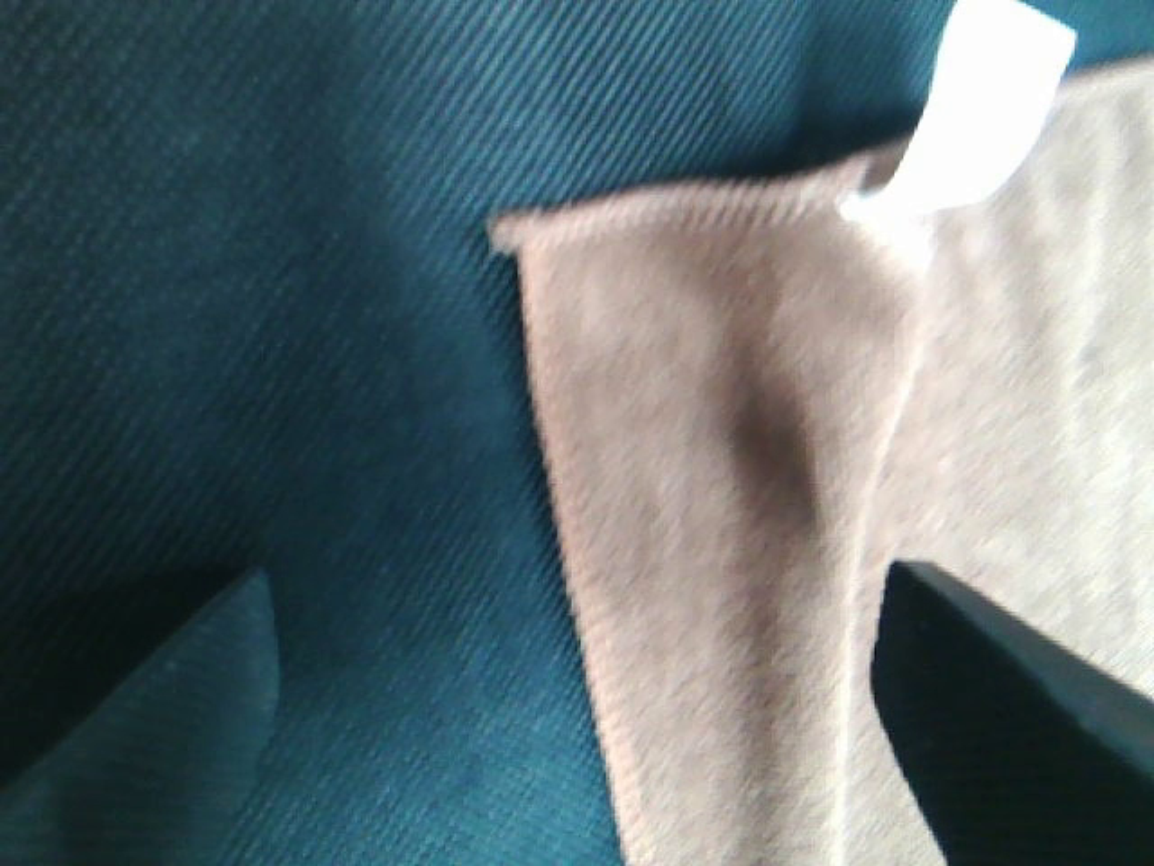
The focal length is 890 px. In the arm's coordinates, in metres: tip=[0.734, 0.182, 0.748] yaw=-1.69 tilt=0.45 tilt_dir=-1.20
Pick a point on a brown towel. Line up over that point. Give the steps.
Brown towel: at (787, 405)
Spot straight below the gripper: (535, 592)
Error right in the picture ≈ 0.044 m
Error up in the picture ≈ 0.026 m
Picture right, in the arm's axes = (cos(yaw), sin(yaw)) = (cos(-1.69), sin(-1.69)) = (-0.119, -0.993)
Picture up, in the arm's axes = (-sin(yaw), cos(yaw)) = (0.993, -0.119)
Move = error right · picture right + error up · picture up = 0.044 · (-0.119, -0.993) + 0.026 · (0.993, -0.119) = (0.021, -0.047) m
Goal = tip + move = (0.734, 0.182) + (0.021, -0.047) = (0.755, 0.135) m
Length of the move = √(0.021² + (-0.047)²) = 0.051 m
Lined up already (within 0.02 m)? 0.051 ≥ 0.02, so no
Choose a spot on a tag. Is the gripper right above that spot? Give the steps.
Tag: at (1003, 53)
Spot straight below the gripper: (535, 592)
Error right in the picture ≈ 0.083 m
Error up in the picture ≈ 0.086 m
Picture right, in the arm's axes = (cos(yaw), sin(yaw)) = (cos(-1.69), sin(-1.69)) = (-0.119, -0.993)
Picture up, in the arm's axes = (-sin(yaw), cos(yaw)) = (0.993, -0.119)
Move = error right · picture right + error up · picture up = 0.083 · (-0.119, -0.993) + 0.086 · (0.993, -0.119) = (0.076, -0.093) m
Goal = tip + move = (0.734, 0.182) + (0.076, -0.093) = (0.810, 0.089) m
Length of the move = √(0.076² + (-0.093)²) = 0.120 m
Lined up (within 0.02 m)? 0.120 ≥ 0.02, so no
